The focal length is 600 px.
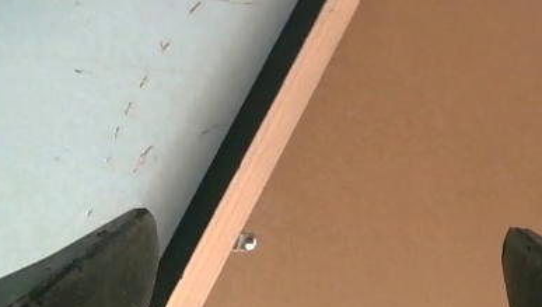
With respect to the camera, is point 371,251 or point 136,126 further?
point 371,251

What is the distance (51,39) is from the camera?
0.21m

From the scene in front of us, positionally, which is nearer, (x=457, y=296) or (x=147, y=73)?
(x=147, y=73)

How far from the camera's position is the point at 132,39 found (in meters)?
0.22

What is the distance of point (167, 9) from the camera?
22.5 cm

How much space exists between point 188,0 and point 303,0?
51 millimetres

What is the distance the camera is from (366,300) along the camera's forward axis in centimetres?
30.6

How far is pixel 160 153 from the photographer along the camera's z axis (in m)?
0.23

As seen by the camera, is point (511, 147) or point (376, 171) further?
point (511, 147)

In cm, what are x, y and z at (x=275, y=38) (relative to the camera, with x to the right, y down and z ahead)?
(0.2, -4.8, 25.3)

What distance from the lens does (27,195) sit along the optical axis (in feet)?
0.69

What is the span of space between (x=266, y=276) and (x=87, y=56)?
11.9cm

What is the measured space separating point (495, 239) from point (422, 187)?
8.3 centimetres

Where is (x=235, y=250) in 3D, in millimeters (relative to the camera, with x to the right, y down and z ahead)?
(-14, 41, 254)

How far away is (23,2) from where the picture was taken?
19.9 cm

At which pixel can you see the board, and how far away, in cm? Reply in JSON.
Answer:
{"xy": [465, 154], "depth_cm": 32.9}

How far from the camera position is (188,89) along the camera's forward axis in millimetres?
236

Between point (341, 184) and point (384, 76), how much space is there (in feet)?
0.18
